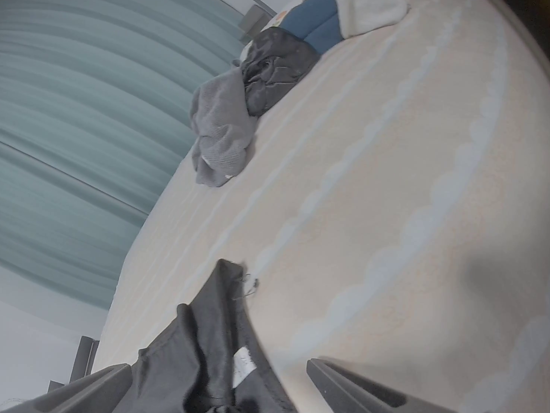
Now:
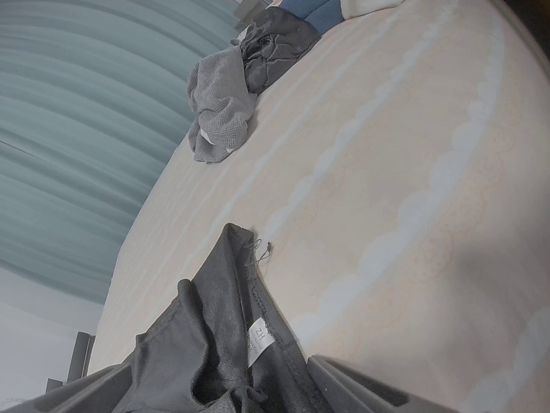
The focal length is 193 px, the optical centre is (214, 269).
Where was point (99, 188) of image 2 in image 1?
[106, 196]
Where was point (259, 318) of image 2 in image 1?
[243, 347]
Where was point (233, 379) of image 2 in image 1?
[219, 397]
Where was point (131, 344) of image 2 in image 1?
[134, 355]
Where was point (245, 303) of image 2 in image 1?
[233, 332]
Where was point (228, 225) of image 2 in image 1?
[220, 261]
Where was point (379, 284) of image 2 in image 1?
[339, 331]
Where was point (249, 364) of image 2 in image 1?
[234, 386]
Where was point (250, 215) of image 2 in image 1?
[242, 248]
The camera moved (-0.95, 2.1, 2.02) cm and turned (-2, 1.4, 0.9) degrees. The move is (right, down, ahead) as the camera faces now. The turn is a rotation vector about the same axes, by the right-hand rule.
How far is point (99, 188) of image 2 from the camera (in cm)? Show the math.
Match in image 1: (106, 196)
Lens distortion: too large to triangulate
Estimated depth ≈ 134.0 cm
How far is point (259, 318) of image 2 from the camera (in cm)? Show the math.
Match in image 1: (243, 347)
Lens distortion: small
With the camera's turn undone = (243, 347) rotated by (2, -1.4, -0.9) degrees = (239, 339)
Disparity in y = 339 − 318 = 21 px
Pixels from centre = 339 − 269 = 70 px
Depth = (focal length × move down − pixels from centre × move ahead) ÷ disparity = (193 × 2.1 − 70 × 2.02) ÷ 21 = (405.3 − 141.4) ÷ 21 = 263.9 ÷ 21 = 12.6 cm
